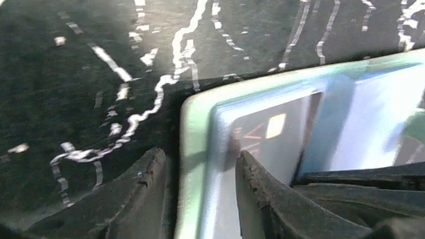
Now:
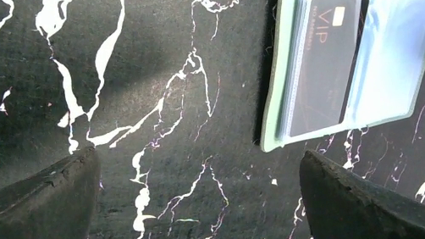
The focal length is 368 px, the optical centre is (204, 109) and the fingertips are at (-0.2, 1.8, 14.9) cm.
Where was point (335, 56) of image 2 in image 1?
[272, 166]
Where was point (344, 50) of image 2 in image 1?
[288, 156]
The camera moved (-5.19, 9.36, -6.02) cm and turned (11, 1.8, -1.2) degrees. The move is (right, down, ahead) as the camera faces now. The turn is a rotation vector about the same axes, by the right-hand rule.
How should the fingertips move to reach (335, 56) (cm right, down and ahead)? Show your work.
Match in image 1: (272, 166)
Lens distortion: small
With the camera's turn undone = (272, 166) rotated by (-11, -1.8, 1.2) degrees = (261, 242)
Disparity in y = 242 − 56 = 186 px
Pixels from centre = 242 − 109 = 133 px
Depth = (focal length × move down − pixels from centre × move ahead) ÷ disparity = (368 × 9.36 − 133 × (-6.02)) ÷ 186 = (3444.48 − (-800.66)) ÷ 186 = 4245.14 ÷ 186 = 22.8 cm
Right of the camera = (x − centre x) × depth ÷ focal length = (335 − 204) × 22.8 ÷ 368 = 8.1 cm
Down from the camera = (y − centre y) × depth ÷ focal length = (56 − 109) × 22.8 ÷ 368 = -3.3 cm
Offset = (right, down, depth) − fingertips = (8.1, -3.3, 22.8) − (-0.2, 1.8, 14.9) = (8.3, -5.1, 7.9) cm
Between the fingers? no
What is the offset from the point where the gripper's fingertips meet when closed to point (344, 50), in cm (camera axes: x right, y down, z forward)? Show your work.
Match in image 1: (288, 156)
Lens distortion: small
With the camera's turn undone = (288, 156) rotated by (-11, -1.8, 1.2) degrees = (278, 232)
Disparity in y = 232 − 50 = 182 px
Pixels from centre = 232 − 109 = 123 px
Depth = (focal length × move down − pixels from centre × move ahead) ÷ disparity = (368 × 9.36 − 123 × (-6.02)) ÷ 182 = (3444.48 − (-740.46)) ÷ 182 = 4184.94 ÷ 182 = 23.0 cm
Right of the camera ≈ 8.9 cm
Down from the camera ≈ -3.7 cm
Offset = (right, down, depth) − fingertips = (8.9, -3.7, 23.0) − (-0.2, 1.8, 14.9) = (9.1, -5.5, 8.1) cm
Between the fingers? no
